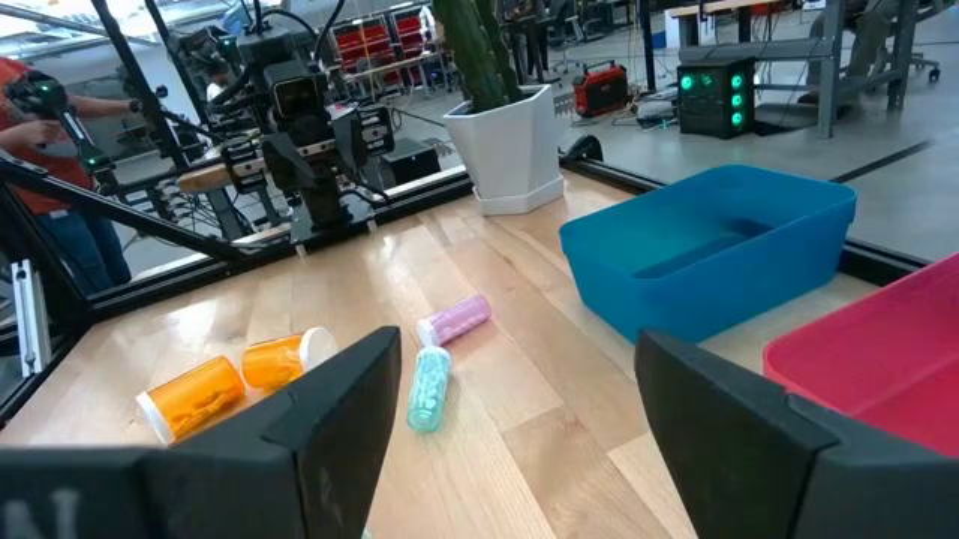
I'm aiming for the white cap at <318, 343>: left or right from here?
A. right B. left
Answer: B. left
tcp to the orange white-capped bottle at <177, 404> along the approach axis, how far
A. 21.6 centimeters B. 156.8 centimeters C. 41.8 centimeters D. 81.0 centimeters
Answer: A. 21.6 centimeters
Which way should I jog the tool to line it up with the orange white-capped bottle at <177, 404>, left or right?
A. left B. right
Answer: A. left
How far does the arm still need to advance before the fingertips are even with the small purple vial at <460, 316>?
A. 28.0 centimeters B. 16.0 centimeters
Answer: A. 28.0 centimeters
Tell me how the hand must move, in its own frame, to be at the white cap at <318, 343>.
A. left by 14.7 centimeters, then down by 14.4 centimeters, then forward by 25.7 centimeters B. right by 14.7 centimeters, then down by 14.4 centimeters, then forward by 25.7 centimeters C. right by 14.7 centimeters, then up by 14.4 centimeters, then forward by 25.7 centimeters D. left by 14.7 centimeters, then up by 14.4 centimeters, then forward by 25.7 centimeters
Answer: A. left by 14.7 centimeters, then down by 14.4 centimeters, then forward by 25.7 centimeters
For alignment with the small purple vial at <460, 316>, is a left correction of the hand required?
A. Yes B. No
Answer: A. Yes
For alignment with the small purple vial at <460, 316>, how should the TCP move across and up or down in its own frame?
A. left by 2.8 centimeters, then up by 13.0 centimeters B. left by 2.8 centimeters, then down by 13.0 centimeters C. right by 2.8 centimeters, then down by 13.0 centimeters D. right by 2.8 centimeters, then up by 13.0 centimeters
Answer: B. left by 2.8 centimeters, then down by 13.0 centimeters
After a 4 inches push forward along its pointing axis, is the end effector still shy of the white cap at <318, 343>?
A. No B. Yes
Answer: B. Yes
